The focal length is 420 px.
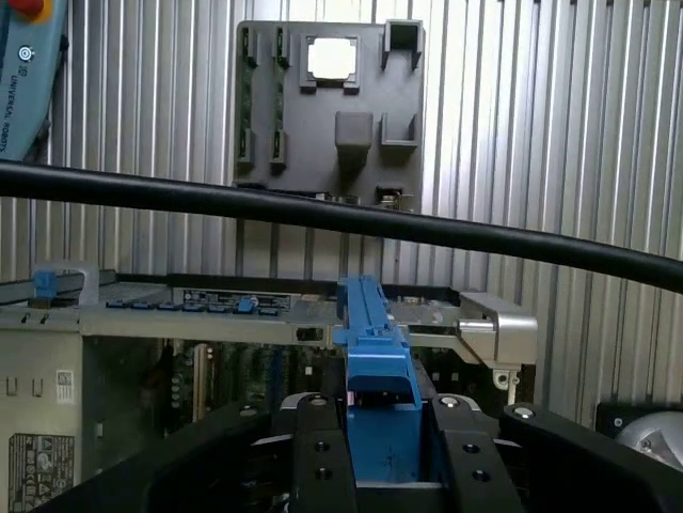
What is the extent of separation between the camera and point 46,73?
0.437 metres

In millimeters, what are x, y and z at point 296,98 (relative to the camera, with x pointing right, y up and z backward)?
(-49, 178, -459)

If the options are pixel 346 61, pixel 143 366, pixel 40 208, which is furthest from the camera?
pixel 40 208

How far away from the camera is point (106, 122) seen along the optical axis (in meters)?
0.470

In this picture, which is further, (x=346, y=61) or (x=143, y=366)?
(x=346, y=61)

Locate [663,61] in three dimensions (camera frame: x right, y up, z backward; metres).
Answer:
(0.361, 0.224, -0.466)

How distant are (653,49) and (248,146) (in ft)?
1.521

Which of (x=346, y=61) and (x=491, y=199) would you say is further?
(x=491, y=199)

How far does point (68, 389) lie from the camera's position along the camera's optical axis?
1.045 feet

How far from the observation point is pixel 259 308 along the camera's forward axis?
1.147ft

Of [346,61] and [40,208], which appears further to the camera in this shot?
[40,208]

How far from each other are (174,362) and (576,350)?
45.7cm

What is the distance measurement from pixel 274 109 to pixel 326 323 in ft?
0.837

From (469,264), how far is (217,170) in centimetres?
30.4

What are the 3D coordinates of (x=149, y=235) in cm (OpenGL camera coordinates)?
(-21.7, 2.9, -47.5)

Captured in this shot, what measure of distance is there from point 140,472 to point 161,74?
0.490 metres

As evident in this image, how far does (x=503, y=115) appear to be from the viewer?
0.467 metres

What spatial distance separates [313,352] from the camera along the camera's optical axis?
0.463m

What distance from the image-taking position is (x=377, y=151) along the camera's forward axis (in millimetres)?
457

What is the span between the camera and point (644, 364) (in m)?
0.478

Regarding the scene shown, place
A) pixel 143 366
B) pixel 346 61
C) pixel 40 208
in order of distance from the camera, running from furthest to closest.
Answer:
pixel 40 208, pixel 346 61, pixel 143 366

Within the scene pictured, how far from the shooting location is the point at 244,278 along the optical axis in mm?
466

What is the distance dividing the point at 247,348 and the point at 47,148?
0.321 metres
